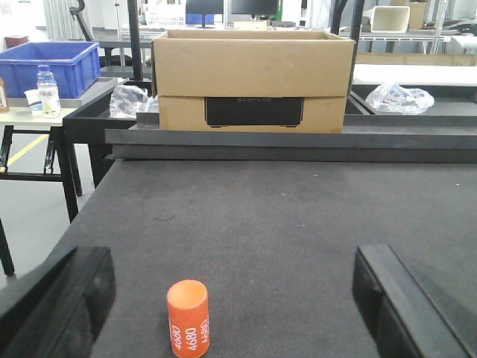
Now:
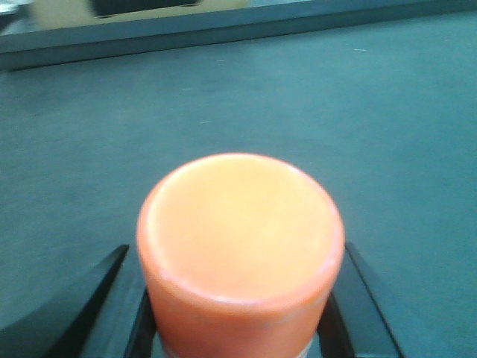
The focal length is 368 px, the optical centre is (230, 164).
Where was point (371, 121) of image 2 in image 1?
out of view
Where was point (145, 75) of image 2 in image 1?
[244, 178]
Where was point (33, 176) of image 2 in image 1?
[137, 248]
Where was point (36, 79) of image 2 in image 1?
[147, 169]
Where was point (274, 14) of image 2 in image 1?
[369, 142]
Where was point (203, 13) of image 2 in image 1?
[300, 133]
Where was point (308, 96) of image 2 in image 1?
[409, 218]
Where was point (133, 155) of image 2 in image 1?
[231, 244]
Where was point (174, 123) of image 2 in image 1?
[271, 222]
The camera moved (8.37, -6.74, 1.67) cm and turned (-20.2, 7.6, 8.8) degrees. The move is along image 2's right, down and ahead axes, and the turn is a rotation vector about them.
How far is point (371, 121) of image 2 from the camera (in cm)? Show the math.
In image 1: out of view, so can't triangulate
Depth by eye ≈ 65.2 cm
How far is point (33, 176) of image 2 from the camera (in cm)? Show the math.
In image 1: (137, 248)
Lens distortion: small
Corrected for the turn = (137, 248) rotated by (20.2, -7.6, -8.8) degrees = (90, 135)
Parallax in x = 90 - 33 = 57 px
Pixels from centre = 90 - 230 = -140 px
Depth = (focal length × move right - pixels from centre × move ahead) / parallax = (368 × 8.37 - (-140) × 1.67) / 57 = (3080.16 - (-233.8)) / 57 = 3313.96 / 57 = 58.1 cm
